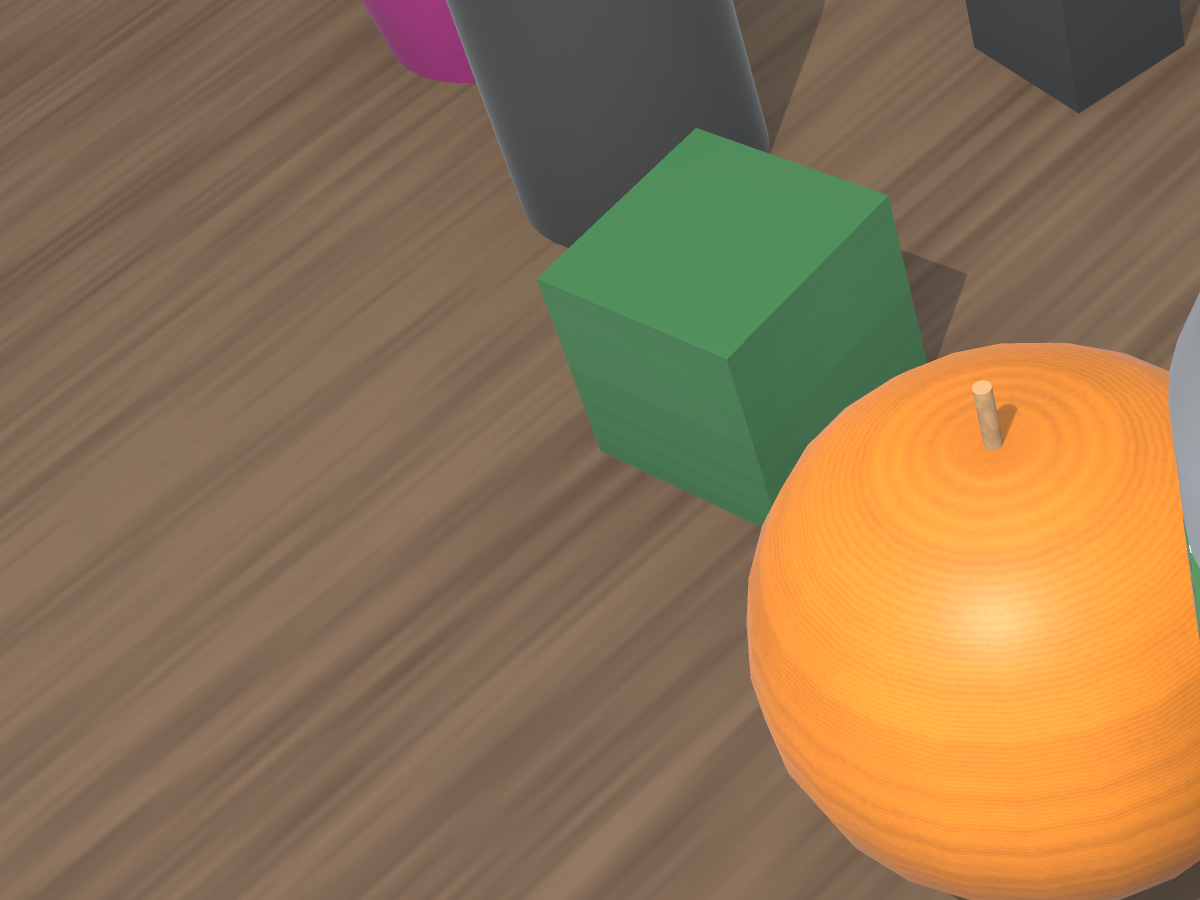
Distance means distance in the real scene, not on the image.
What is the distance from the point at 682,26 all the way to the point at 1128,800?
0.621 ft

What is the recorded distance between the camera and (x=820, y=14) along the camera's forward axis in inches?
19.97

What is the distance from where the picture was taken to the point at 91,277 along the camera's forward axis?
50.9 cm

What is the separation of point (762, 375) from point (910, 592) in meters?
0.089

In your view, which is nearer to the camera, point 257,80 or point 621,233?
point 621,233

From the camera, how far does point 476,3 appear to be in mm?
436

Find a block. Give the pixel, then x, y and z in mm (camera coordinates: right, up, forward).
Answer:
(731, 317), at (21, 21, 386)

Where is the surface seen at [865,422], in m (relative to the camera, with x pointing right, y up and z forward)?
(0.035, 0.004, 0.326)

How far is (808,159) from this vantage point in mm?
476

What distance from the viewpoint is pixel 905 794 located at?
310mm

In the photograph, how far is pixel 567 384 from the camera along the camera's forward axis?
0.449 m

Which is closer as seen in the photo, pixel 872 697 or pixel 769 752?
pixel 872 697

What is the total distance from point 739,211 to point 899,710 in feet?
0.402

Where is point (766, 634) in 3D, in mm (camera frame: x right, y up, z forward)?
(22, -25, 325)

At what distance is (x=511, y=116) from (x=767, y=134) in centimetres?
5.6

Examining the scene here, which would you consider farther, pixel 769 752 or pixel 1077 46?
pixel 1077 46

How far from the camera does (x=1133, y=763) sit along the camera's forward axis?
30.1 centimetres

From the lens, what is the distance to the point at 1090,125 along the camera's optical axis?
46.1 centimetres
